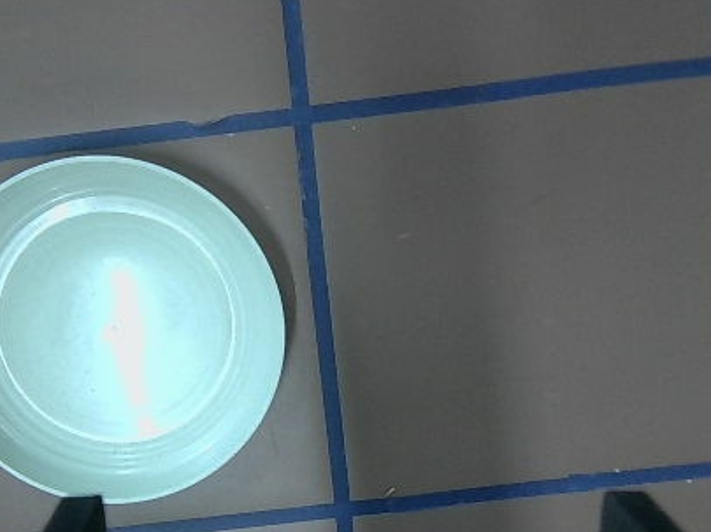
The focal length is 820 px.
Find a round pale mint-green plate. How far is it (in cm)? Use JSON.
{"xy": [106, 309], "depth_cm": 47.1}
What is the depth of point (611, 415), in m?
0.489
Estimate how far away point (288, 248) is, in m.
0.471
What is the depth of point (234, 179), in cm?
46.4
